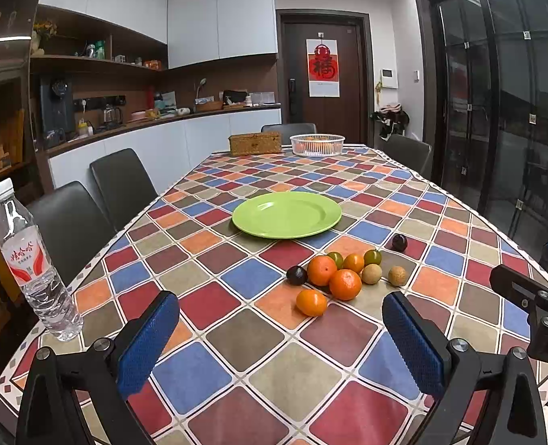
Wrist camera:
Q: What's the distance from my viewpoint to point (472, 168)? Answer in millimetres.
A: 1344
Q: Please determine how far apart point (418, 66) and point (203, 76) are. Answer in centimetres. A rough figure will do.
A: 204
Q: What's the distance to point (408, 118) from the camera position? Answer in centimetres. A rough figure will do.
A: 199
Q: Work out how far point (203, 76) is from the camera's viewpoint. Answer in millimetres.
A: 2080
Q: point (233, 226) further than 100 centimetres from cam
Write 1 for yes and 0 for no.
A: 0
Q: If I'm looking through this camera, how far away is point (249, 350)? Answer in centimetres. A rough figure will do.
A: 24
